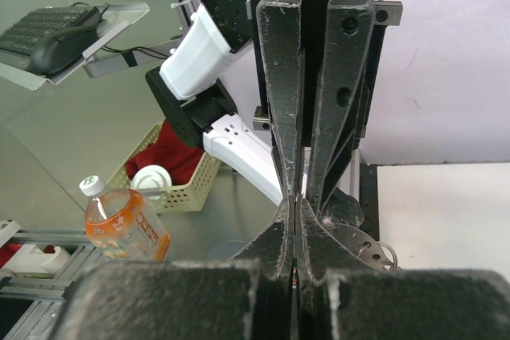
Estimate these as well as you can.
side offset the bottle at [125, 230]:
10.7 in to the left
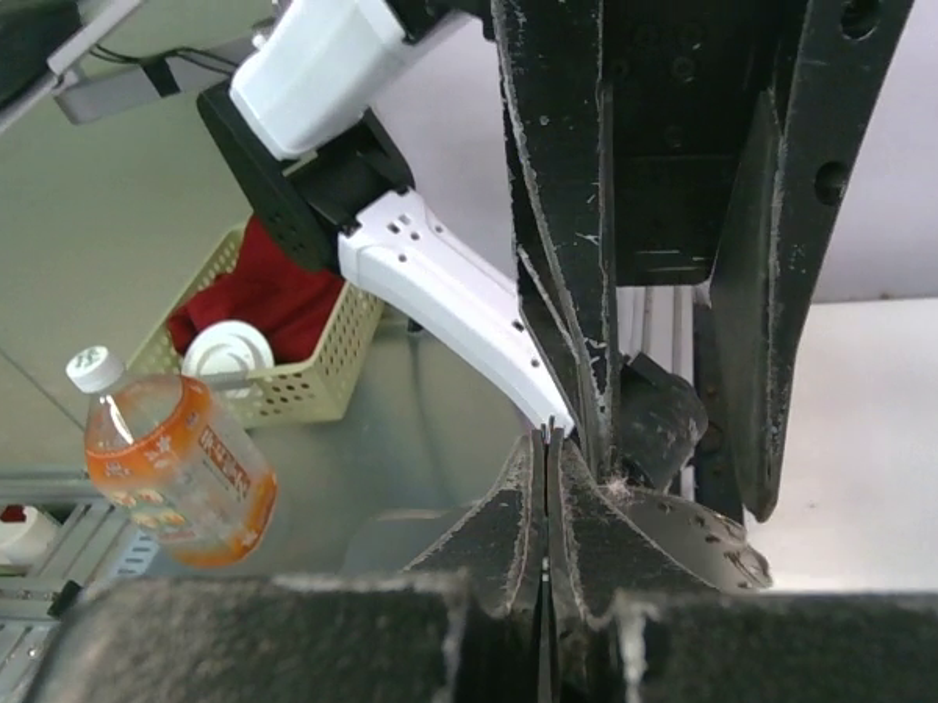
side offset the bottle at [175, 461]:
10.5 in to the left
